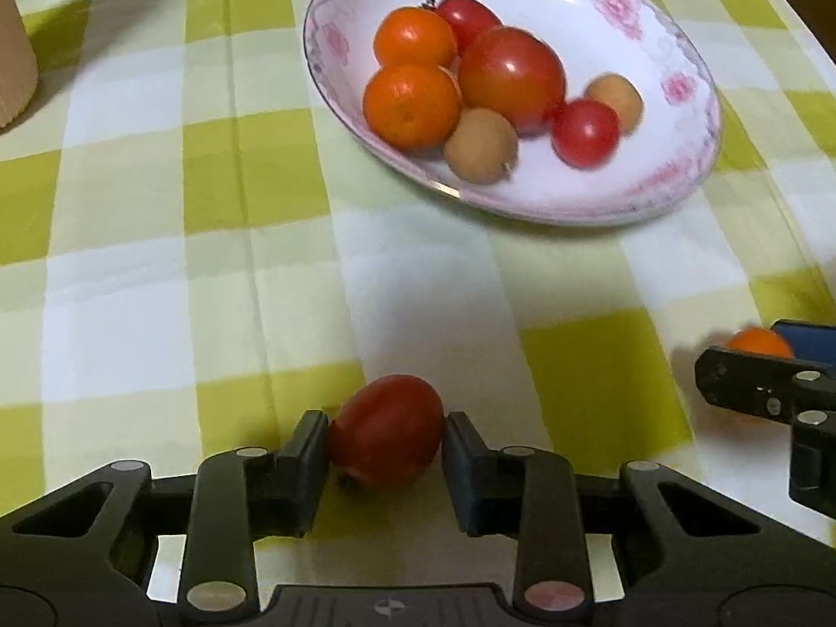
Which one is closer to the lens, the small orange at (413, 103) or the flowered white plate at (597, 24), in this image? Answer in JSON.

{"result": "small orange"}

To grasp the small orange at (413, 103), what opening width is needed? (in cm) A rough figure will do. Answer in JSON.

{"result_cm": 3}

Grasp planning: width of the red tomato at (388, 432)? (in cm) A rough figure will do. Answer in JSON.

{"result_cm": 3}

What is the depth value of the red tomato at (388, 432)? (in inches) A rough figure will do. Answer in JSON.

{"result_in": 6}

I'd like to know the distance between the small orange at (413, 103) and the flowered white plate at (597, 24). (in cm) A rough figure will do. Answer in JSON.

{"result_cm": 15}

